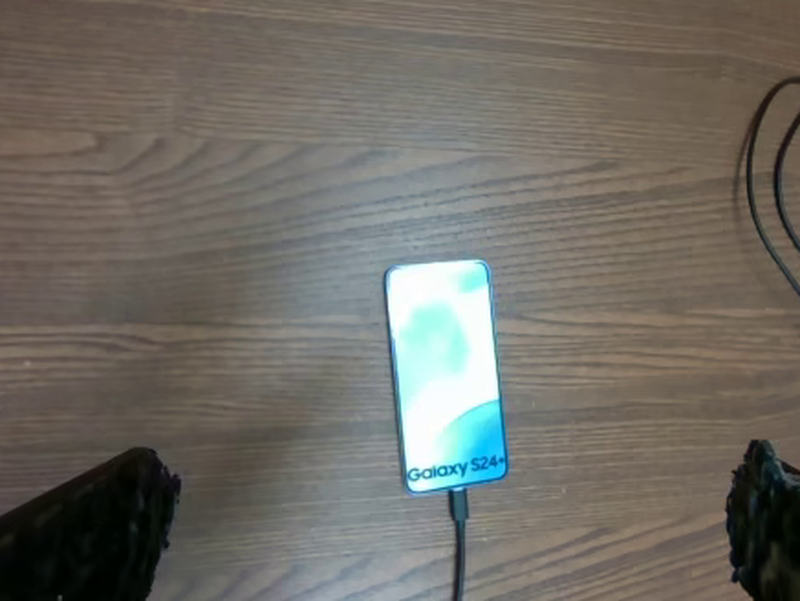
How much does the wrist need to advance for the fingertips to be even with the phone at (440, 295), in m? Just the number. 0.303
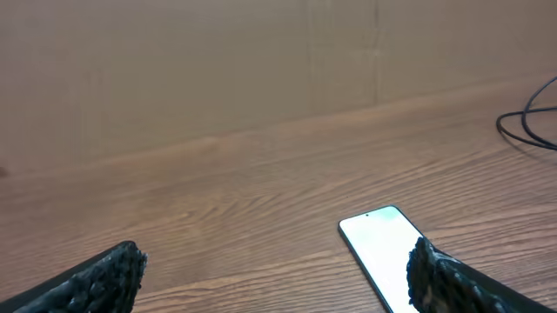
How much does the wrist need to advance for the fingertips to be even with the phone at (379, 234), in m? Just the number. 0.166
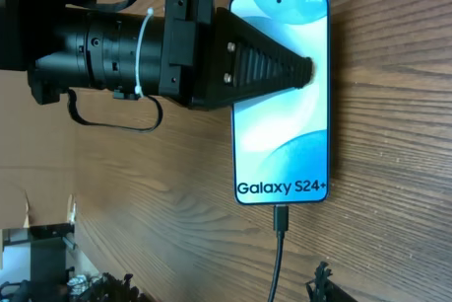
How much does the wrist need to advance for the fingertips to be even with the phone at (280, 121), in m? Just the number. 0.165
